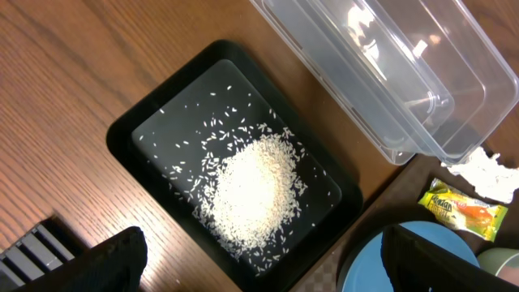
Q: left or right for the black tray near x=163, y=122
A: Left
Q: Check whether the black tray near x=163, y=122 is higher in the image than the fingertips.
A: Yes
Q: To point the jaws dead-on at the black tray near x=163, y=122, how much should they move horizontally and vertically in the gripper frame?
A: 0.122 m to the left, then 0.045 m down
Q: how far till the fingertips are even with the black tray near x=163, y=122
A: About 0.235 m
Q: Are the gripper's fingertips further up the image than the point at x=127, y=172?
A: No
